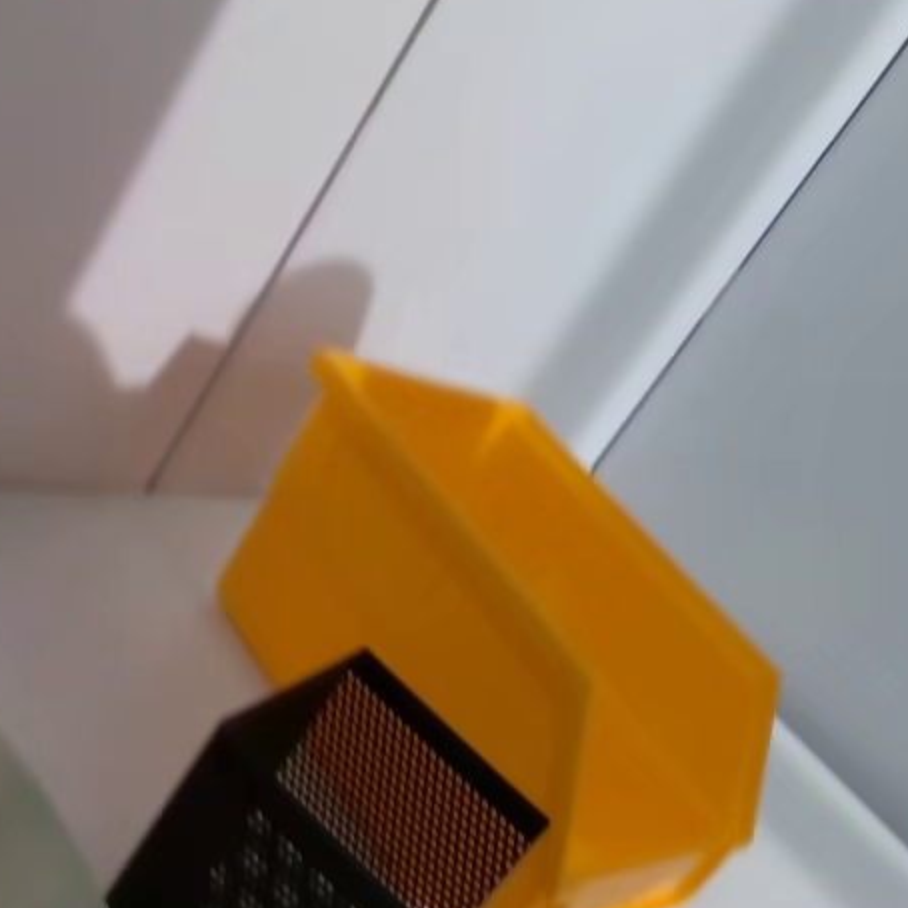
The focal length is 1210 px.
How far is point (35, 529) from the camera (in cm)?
48.9
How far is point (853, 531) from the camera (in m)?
0.802
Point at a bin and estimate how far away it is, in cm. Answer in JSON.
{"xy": [429, 533], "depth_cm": 43.8}
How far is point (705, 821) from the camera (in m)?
0.491
